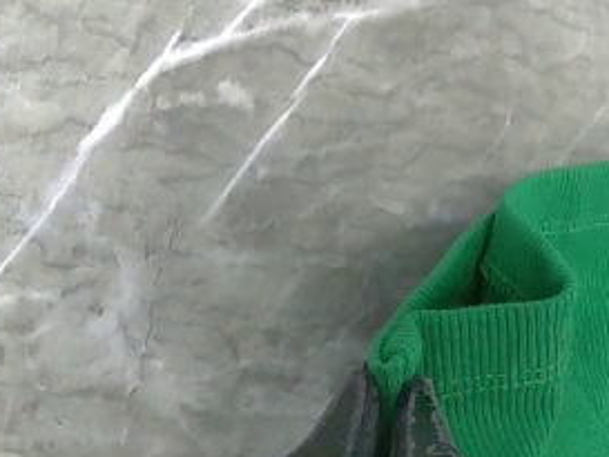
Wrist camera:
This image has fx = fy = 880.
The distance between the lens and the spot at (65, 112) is 20.0 cm.
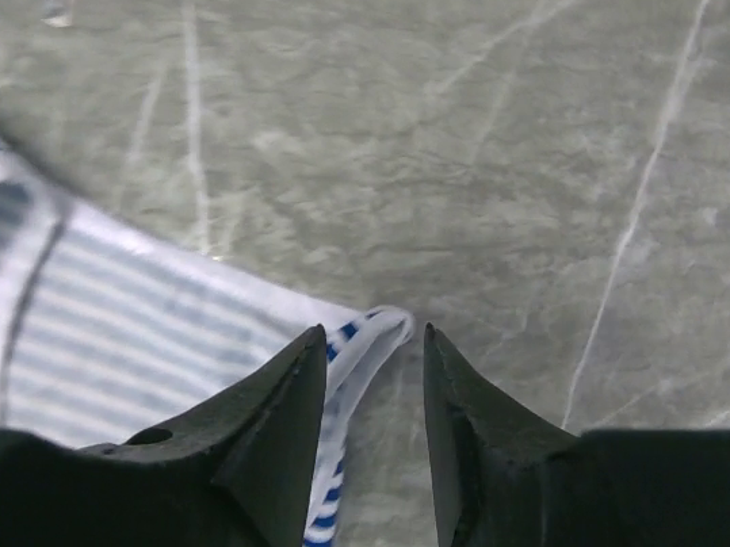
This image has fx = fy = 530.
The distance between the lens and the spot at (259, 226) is 20.7 cm.
